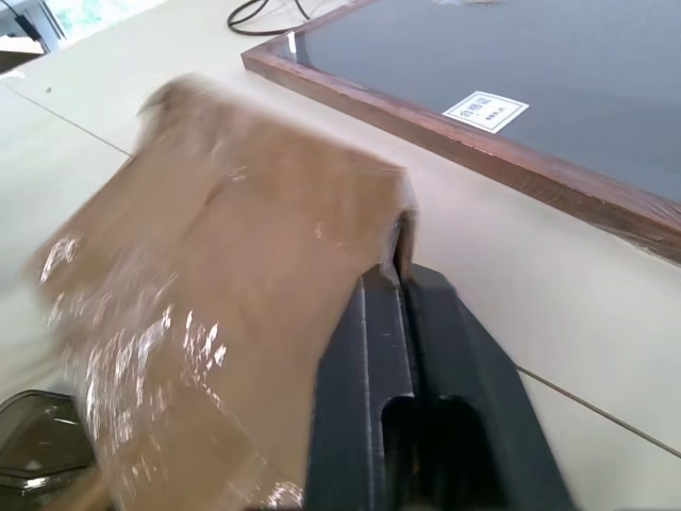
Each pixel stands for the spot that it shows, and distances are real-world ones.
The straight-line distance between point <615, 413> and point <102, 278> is 192 millimeters.
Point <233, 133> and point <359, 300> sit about 115 millimeters from each other.
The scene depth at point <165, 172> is 177 millimeters.
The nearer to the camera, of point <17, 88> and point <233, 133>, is point <233, 133>.
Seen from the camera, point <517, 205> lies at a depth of 220 millimeters.
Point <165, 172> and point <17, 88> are 462 millimeters apart.
